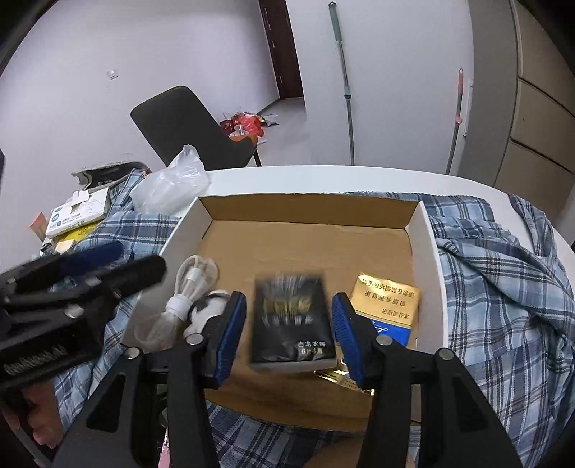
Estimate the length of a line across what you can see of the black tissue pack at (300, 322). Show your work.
Actual span ≈ 3.9 cm
Opposite edges: (252, 323), (330, 322)
Span in pixels = √((330 - 252)² + (323 - 322)²) = 78 px
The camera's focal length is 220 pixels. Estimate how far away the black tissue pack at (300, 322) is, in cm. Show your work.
Depth = focal length × actual span / span in pixels = 220 × 3.9 / 78 = 11.0 cm
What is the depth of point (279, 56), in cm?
276.1
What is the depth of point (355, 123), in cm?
105.6
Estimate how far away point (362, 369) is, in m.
0.065
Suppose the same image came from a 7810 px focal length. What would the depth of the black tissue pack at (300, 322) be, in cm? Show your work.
Depth = focal length × actual span / span in pixels = 7810 × 3.9 / 78 = 390.5 cm
